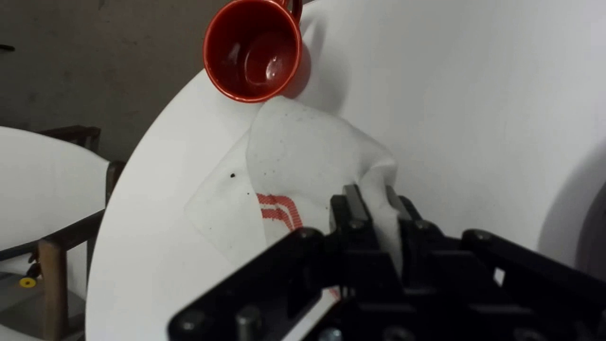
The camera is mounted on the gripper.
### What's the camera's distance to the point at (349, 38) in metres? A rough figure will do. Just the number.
0.36

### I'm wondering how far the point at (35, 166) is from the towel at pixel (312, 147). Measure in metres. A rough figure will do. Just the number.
0.88

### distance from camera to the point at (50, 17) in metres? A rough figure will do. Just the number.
1.27

